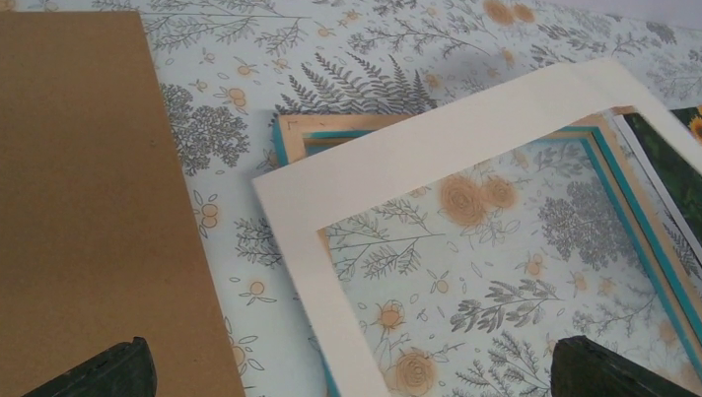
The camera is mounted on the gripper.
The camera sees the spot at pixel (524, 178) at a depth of 15.1 in.
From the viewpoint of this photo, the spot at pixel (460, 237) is 13.0 in away.
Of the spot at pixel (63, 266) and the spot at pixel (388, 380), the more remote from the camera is the spot at pixel (388, 380).
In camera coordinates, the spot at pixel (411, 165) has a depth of 12.0 in.
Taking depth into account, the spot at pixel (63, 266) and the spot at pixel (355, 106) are 9.1 in apart.
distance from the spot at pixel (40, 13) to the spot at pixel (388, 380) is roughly 13.2 in
